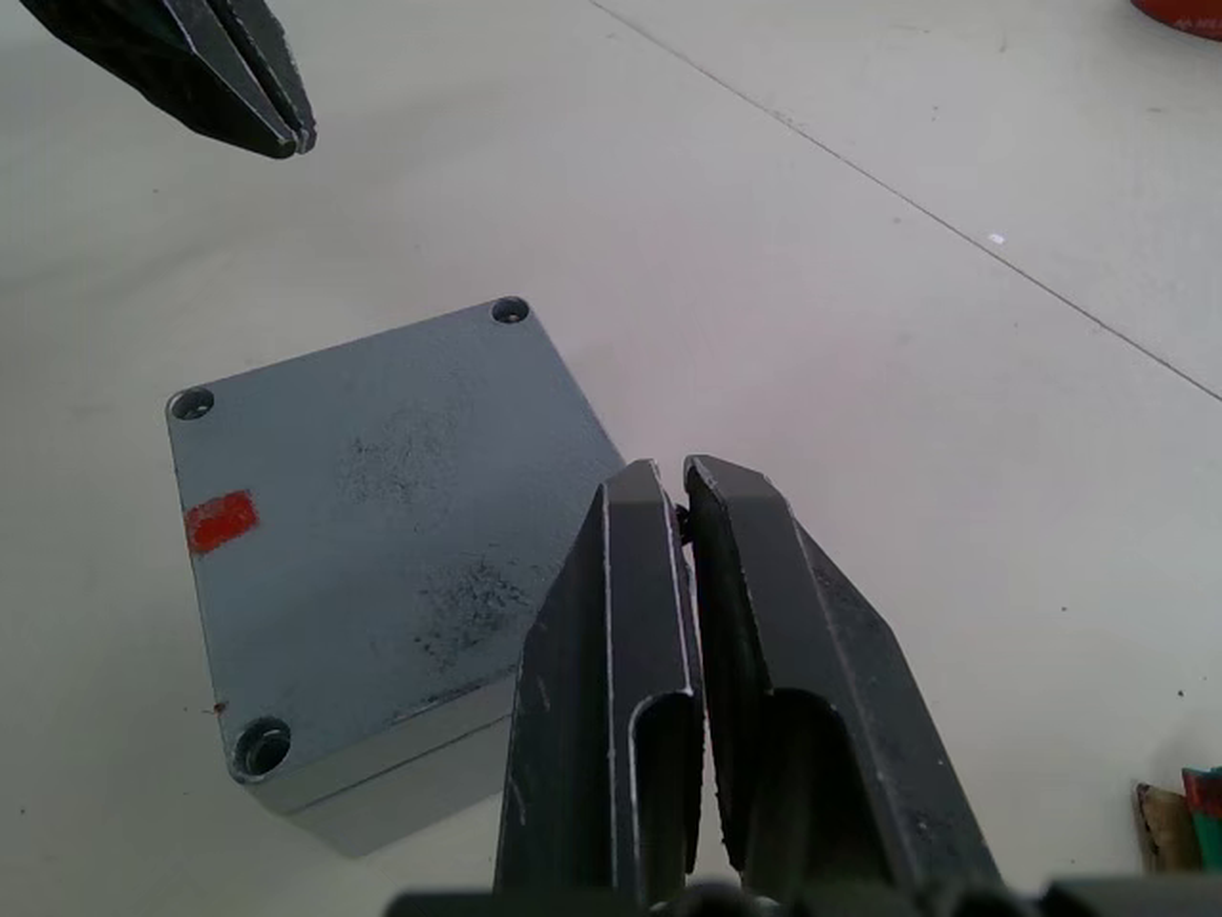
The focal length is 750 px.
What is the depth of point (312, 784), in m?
0.102
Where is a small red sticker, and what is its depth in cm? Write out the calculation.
Pixel: (226, 516)
Endpoints: (188, 536), (252, 504)
Span in the image = sqrt((252 - 188)^2 + (536 - 504)^2) = 72 px
Physical span ≈ 1.1 cm
Depth = focal length * physical span / span in the image = 750 * 1.1 / 72 = 11.5 cm
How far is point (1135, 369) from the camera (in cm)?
22.7
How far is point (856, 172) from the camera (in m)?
0.292
